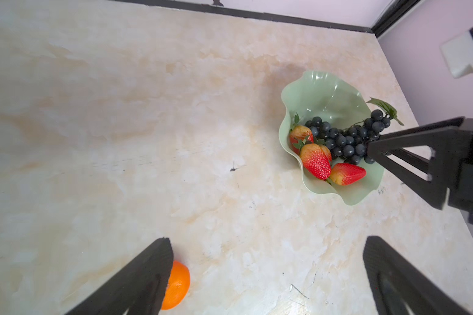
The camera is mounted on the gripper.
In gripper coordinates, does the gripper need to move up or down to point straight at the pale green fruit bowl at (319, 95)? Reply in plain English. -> Move the gripper down.
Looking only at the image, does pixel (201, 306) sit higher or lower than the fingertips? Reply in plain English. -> In the image, pixel (201, 306) appears lower than the fingertips.
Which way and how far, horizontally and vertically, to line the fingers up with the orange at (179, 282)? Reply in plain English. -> Shift 9.3 centimetres left and 14.6 centimetres down.
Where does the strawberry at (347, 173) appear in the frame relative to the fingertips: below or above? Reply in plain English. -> In the frame, the strawberry at (347, 173) is above the fingertips.
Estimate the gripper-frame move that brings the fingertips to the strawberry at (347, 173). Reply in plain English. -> You'd move 13.6 centimetres right, 11.7 centimetres down and 20.9 centimetres forward.
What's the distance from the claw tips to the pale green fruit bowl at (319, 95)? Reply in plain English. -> I estimate 35.0 centimetres.
